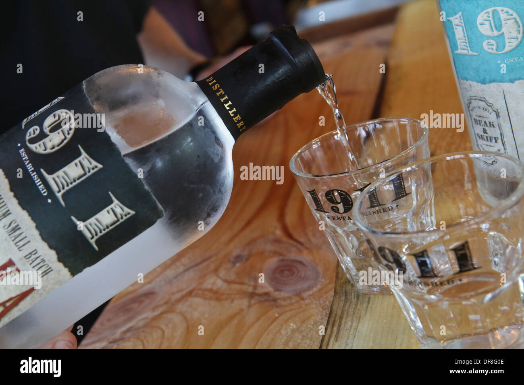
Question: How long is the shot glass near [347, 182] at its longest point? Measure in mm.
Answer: About 75 mm.

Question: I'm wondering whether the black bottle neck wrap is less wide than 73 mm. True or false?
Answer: True.

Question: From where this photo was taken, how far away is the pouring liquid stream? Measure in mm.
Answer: About 367 mm.

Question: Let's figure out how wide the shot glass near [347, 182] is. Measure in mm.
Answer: About 54 mm.

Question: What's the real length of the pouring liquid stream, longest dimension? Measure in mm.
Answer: About 48 mm.

